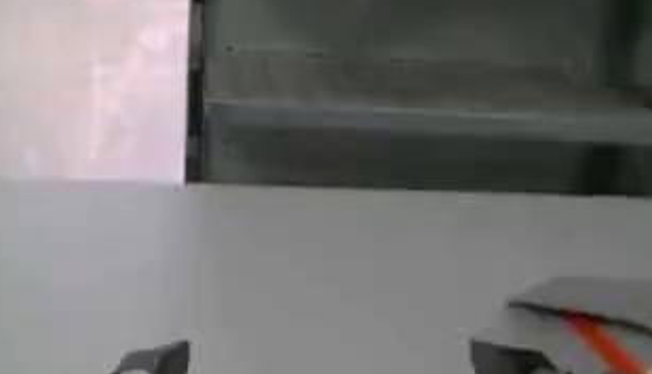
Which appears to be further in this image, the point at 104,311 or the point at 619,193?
the point at 619,193

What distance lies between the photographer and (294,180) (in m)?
1.587

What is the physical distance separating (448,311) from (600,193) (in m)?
1.349

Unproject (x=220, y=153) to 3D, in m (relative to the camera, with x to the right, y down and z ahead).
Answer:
(-0.236, -0.075, 1.542)

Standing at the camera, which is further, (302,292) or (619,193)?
(619,193)

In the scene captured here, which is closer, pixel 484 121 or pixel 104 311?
pixel 104 311

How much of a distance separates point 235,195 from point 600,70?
1273mm

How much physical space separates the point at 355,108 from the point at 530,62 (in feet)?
2.031

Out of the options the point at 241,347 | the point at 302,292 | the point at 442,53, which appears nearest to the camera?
the point at 241,347

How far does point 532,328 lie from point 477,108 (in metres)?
0.855

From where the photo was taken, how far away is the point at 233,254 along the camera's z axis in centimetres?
49.7

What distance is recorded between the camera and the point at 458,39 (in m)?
1.562

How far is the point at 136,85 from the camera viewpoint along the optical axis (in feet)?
5.495

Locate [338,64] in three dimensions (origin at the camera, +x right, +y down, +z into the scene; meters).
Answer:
(0.025, -0.258, 1.471)

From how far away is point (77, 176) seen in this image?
68.32 inches

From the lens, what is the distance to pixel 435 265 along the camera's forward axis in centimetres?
51.3

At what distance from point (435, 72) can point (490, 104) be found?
21.9 cm

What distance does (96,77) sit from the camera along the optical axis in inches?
65.38

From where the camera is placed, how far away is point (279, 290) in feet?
1.493

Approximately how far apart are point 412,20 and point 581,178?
0.559 metres

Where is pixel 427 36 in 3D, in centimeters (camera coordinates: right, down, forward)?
(22.2, -33.0, 154.8)

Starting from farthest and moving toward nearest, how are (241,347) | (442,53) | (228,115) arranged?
(442,53) > (228,115) > (241,347)

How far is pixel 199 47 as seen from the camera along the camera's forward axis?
1005 millimetres
